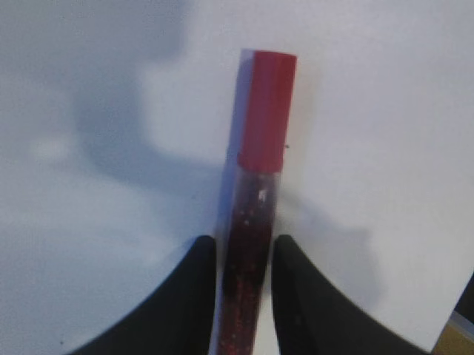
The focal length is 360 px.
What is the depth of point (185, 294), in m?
0.082
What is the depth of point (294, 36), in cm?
9.9
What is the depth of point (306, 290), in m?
0.084
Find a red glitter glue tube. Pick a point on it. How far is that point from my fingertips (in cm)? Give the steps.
Where the fingertips would meet: pixel (244, 260), depth: about 12.0 cm
Red glitter glue tube: pixel (261, 157), depth: about 9.9 cm
Ahead = object depth - fingertip depth = 9.9 - 12.0 = -2.1 cm
Right of the fingertips: about 0.4 cm
Down from the fingertips: about -3.4 cm
Total distance = sqrt(ahead^2 + right^2 + down^2) = sqrt((-2.1)^2 + 0.4^2 + (-3.4)^2) = 4.0 cm
